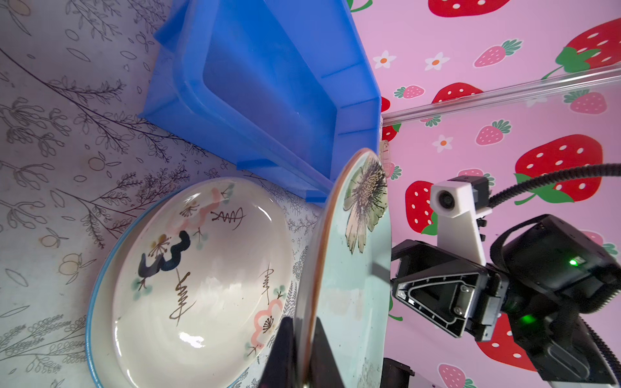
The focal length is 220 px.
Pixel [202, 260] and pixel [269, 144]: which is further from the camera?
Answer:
pixel [202, 260]
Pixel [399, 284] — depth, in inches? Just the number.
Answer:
8.0
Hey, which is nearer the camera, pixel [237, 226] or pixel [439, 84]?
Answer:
pixel [237, 226]
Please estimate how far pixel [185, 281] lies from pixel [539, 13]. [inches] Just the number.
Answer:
32.9
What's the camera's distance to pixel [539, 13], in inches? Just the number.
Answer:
19.1
